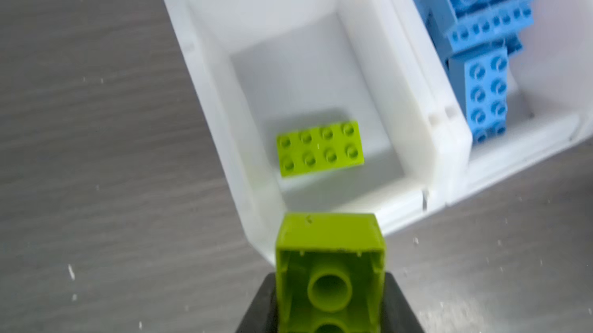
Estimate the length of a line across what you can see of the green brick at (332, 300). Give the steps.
Physical size ≈ 2.8 cm
Opposite edges: (277, 300), (380, 300)
Size in pixels = 380 - 277 = 103 px
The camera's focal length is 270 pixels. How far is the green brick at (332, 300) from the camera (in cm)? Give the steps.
Depth = focal length * physical size / size in pixels = 270 * 2.8 / 103 = 7.3 cm
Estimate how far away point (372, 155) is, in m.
0.221
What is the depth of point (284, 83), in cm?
22.5
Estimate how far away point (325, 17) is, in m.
0.230
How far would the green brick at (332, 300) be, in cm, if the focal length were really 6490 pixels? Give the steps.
Depth = focal length * physical size / size in pixels = 6490 * 2.8 / 103 = 176.4 cm
